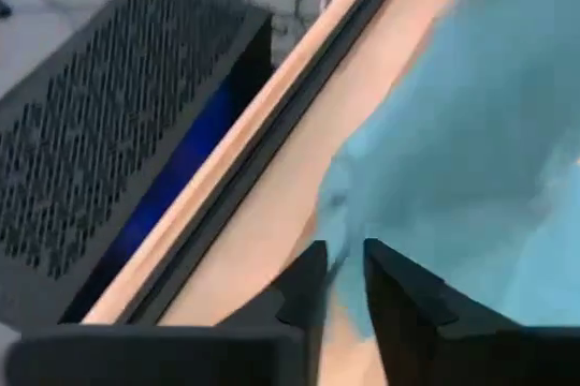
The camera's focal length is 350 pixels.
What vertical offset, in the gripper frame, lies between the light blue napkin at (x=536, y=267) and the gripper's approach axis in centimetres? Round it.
down by 8
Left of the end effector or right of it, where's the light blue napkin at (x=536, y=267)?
right
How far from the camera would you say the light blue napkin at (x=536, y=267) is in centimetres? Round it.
25
